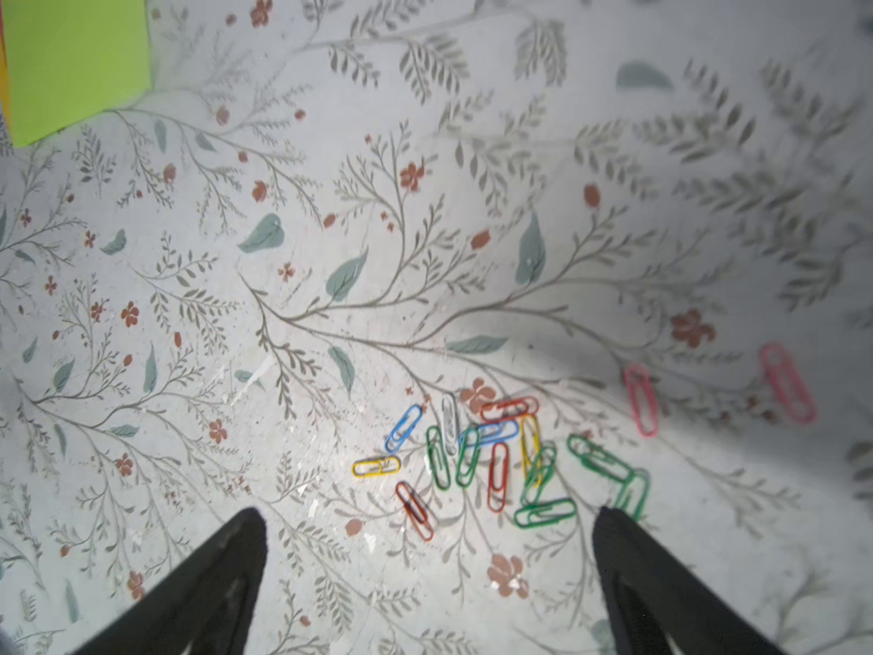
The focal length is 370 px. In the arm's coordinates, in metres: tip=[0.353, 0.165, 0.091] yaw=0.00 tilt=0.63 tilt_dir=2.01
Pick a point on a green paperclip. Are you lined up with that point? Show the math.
Green paperclip: at (438, 462)
Where the gripper would land, going straight down: (487, 456)
Gap right in the image: about -0.024 m
Gap up in the image: about -0.005 m
Image right, in the arm's axes = (cos(yaw), sin(yaw)) = (cos(0.00), sin(0.00)) = (1.000, 0.000)
Image up, in the arm's axes = (-sin(yaw), cos(yaw)) = (0.000, 1.000)
Move = gap right * image right + gap up * image up = -0.024 * (1.000, 0.000) + (-0.005) * (0.000, 1.000) = (-0.024, -0.005) m
New position = tip + move = (0.353, 0.165) + (-0.024, -0.005) = (0.329, 0.160) m
Distance to move = sqrt((-0.024)^2 + (-0.005)^2) = 0.025 m
Lined up (within 0.02 m)? 0.025 >= 0.02, so no
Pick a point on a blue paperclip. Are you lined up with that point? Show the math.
Blue paperclip: at (402, 433)
Where the gripper would land, going straight down: (487, 456)
Gap right in the image: about -0.043 m
Gap up in the image: about 0.007 m
Image right, in the arm's axes = (cos(yaw), sin(yaw)) = (cos(0.00), sin(0.00)) = (1.000, 0.000)
Image up, in the arm's axes = (-sin(yaw), cos(yaw)) = (0.000, 1.000)
Move = gap right * image right + gap up * image up = -0.043 * (1.000, 0.000) + 0.007 * (0.000, 1.000) = (-0.043, 0.007) m
New position = tip + move = (0.353, 0.165) + (-0.043, 0.007) = (0.310, 0.172) m
Distance to move = sqrt((-0.043)^2 + 0.007^2) = 0.044 m
Lined up (within 0.02 m)? 0.044 >= 0.02, so no
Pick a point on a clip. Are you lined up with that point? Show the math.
Clip: at (784, 378)
Where the gripper would land, going straight down: (487, 456)
Gap right in the image: about 0.111 m
Gap up in the image: about 0.035 m
Image right, in the arm's axes = (cos(yaw), sin(yaw)) = (cos(0.00), sin(0.00)) = (1.000, 0.000)
Image up, in the arm's axes = (-sin(yaw), cos(yaw)) = (0.000, 1.000)
Move = gap right * image right + gap up * image up = 0.111 * (1.000, 0.000) + 0.035 * (0.000, 1.000) = (0.111, 0.035) m
New position = tip + move = (0.353, 0.165) + (0.111, 0.035) = (0.464, 0.200) m
Distance to move = sqrt(0.111^2 + 0.035^2) = 0.116 m
Lined up (within 0.02 m)? 0.116 >= 0.02, so no
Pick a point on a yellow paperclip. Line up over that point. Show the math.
Yellow paperclip: at (387, 465)
Where the gripper would land, going straight down: (487, 456)
Gap right in the image: about -0.052 m
Gap up in the image: about -0.009 m
Image right, in the arm's axes = (cos(yaw), sin(yaw)) = (cos(0.00), sin(0.00)) = (1.000, 0.000)
Image up, in the arm's axes = (-sin(yaw), cos(yaw)) = (0.000, 1.000)
Move = gap right * image right + gap up * image up = -0.052 * (1.000, 0.000) + (-0.009) * (0.000, 1.000) = (-0.052, -0.009) m
New position = tip + move = (0.353, 0.165) + (-0.052, -0.009) = (0.301, 0.156) m
Distance to move = sqrt((-0.052)^2 + (-0.009)^2) = 0.053 m
Already lined up (within 0.02 m)? 0.053 >= 0.02, so no
